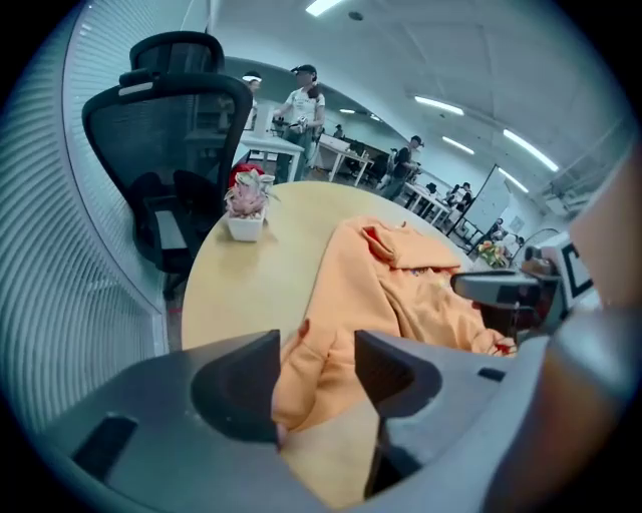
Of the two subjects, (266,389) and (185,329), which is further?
(185,329)

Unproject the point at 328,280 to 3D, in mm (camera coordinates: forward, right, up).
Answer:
(223, 16, -36)

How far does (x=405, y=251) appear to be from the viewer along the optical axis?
32.8 cm

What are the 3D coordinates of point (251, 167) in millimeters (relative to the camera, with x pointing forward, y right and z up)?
(634, -322, 427)

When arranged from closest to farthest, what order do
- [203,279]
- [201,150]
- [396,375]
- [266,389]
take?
[396,375], [266,389], [203,279], [201,150]

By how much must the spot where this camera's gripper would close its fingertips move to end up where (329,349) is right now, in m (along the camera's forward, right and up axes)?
(0.044, 0.005, -0.052)

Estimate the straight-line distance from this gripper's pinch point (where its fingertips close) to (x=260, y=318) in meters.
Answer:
0.090

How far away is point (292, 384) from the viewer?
0.120m

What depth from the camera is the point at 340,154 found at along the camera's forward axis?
293.9cm

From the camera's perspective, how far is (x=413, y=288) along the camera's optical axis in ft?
0.850

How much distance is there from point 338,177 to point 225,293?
4199 millimetres

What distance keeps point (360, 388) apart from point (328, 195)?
49.8 cm

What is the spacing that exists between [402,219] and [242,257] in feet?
1.960

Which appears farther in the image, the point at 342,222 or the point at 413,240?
the point at 413,240

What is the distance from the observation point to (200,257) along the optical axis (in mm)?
186

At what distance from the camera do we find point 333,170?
3133mm

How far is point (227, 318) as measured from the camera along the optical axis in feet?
0.477

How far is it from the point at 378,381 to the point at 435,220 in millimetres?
4561

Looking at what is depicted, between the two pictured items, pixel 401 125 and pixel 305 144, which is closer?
pixel 305 144

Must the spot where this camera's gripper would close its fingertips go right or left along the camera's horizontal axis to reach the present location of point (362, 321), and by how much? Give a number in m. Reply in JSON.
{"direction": "right", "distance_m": 0.050}

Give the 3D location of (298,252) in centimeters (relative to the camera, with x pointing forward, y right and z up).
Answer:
(25.1, -3.3, 0.5)

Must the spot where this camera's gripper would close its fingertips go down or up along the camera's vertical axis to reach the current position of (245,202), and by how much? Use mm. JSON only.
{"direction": "up", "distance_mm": 129}

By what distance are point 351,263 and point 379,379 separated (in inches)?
7.05

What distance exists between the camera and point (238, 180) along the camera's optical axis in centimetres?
22.9

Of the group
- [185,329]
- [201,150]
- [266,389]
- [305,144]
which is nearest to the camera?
[266,389]

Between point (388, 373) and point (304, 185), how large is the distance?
0.535m

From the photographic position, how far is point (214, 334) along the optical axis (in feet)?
0.423
